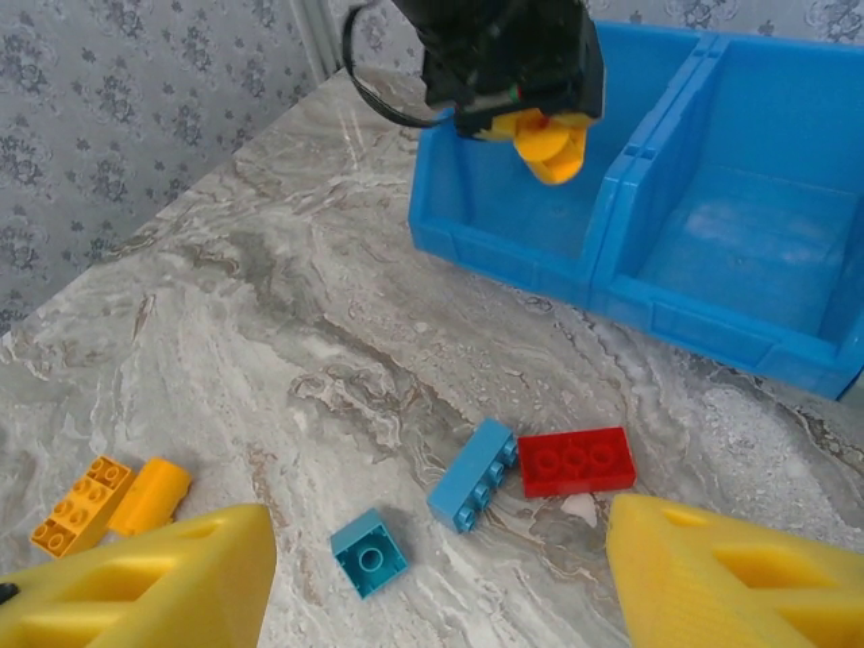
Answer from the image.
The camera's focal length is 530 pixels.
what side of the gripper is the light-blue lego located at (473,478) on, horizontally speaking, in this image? Right.
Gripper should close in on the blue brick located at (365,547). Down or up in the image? Down.
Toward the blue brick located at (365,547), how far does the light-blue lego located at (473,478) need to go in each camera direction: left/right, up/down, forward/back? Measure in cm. Left by 6.1 centimetres, then down by 3.7 centimetres, then back by 0.7 centimetres.
